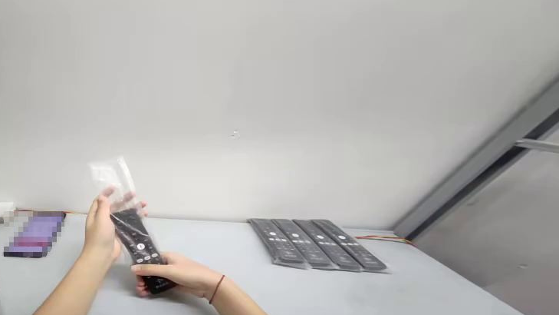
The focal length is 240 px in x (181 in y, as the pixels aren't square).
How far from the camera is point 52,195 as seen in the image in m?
0.415

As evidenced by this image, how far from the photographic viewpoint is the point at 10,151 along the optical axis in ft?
1.269

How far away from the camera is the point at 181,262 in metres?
0.317

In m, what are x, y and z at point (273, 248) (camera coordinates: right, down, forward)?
(0.002, 0.229, 0.516)

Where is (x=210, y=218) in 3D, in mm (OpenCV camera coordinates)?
(-137, 190, 600)

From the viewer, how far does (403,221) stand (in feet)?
2.608

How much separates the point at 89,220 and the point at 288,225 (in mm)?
462

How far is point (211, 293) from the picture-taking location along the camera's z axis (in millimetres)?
299

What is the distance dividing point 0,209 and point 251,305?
0.535m

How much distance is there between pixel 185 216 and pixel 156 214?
0.074 meters

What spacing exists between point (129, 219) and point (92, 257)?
3.61 inches

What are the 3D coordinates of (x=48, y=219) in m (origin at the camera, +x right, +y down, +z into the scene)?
(-0.427, 0.158, 0.348)

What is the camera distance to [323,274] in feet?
1.714

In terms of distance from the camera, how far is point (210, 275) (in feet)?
1.008

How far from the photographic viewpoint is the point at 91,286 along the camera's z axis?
0.677ft

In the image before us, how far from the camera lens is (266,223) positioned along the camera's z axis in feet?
2.018

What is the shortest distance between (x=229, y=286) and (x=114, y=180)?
9.76 inches
